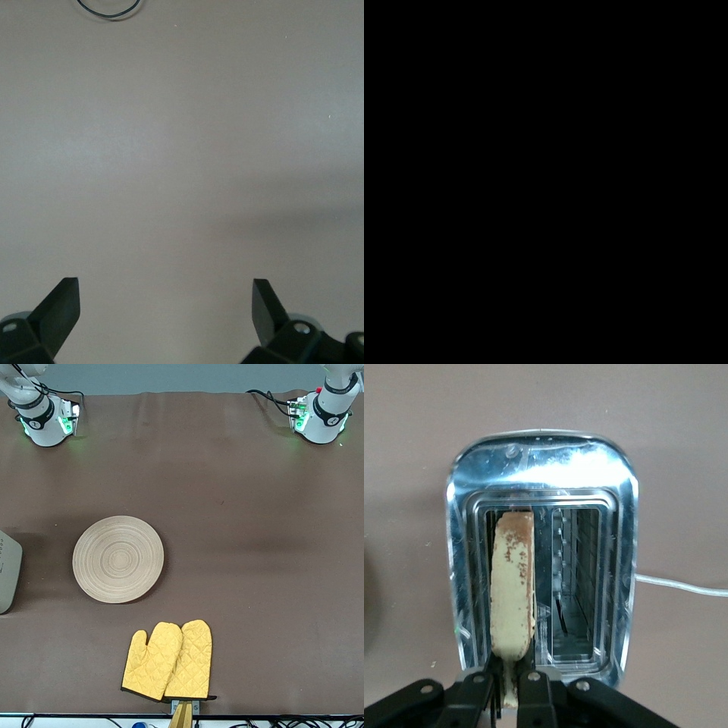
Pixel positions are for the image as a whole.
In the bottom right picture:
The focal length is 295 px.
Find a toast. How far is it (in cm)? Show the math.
Location: (514, 583)
Endpoints: (512, 511), (512, 707)
Size in pixels = 707 - 511 = 196 px
Real size: about 9.4 cm
Distance from the camera = focal length * real size / size in pixels = 295 * 9.4 / 196 = 14.1 cm
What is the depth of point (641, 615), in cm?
44.7
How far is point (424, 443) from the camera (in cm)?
37.8
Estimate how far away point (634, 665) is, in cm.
47.0
